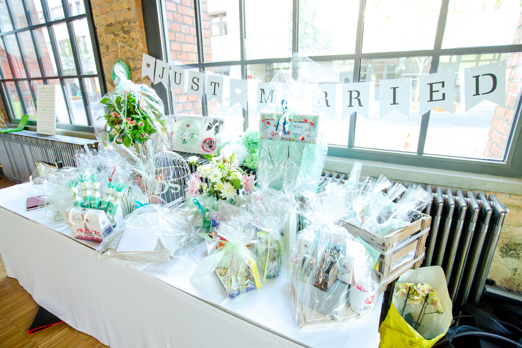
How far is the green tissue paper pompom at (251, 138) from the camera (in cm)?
153.4
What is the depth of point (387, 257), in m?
0.92
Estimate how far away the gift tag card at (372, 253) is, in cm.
86.3
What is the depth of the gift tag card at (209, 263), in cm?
91.4
